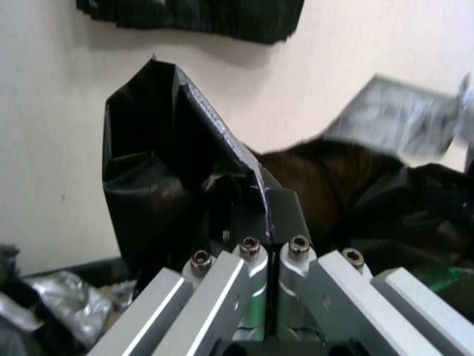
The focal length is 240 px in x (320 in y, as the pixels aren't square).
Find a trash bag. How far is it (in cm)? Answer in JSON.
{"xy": [265, 21], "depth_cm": 38.0}
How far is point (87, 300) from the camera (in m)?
0.394
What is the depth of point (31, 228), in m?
0.400
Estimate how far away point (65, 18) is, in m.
0.320
